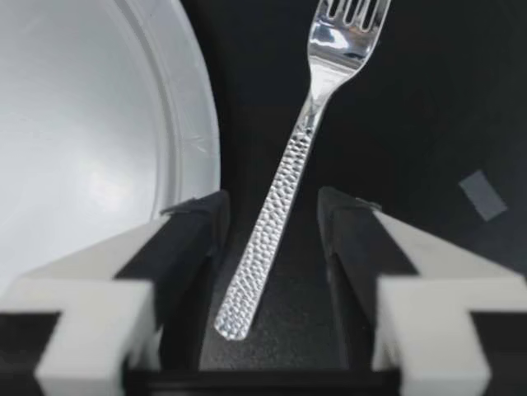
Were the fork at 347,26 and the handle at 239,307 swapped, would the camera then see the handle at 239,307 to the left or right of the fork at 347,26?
right

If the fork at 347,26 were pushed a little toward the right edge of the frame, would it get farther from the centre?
yes

